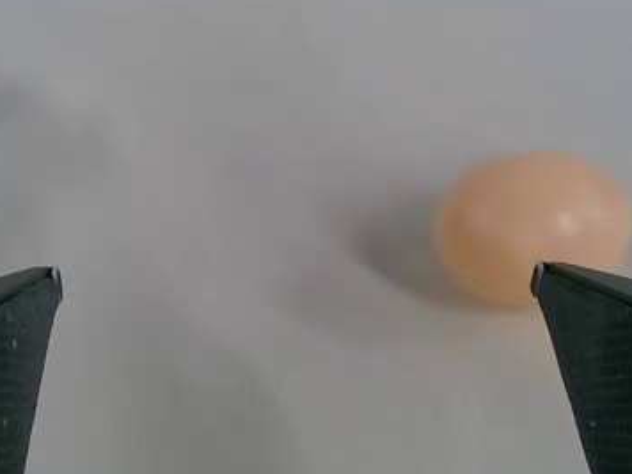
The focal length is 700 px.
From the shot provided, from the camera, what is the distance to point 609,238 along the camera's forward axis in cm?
17.8

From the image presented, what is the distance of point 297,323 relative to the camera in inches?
7.04

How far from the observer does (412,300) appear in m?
0.184

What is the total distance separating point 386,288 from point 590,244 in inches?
2.01

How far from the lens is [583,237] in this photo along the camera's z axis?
174 mm

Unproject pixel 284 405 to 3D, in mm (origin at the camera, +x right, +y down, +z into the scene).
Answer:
(-7, 39, 161)

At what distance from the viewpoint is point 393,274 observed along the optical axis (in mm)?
191

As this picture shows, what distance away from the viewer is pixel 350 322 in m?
0.179

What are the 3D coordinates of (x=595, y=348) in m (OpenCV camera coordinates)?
(0.035, 0.014, 0.091)

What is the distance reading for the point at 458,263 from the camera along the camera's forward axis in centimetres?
18.0

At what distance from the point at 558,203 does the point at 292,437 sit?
0.086 metres

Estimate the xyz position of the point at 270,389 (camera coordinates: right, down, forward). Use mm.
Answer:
(-11, 36, 164)

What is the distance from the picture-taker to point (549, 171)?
18.1cm

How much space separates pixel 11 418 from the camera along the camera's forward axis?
0.264 ft
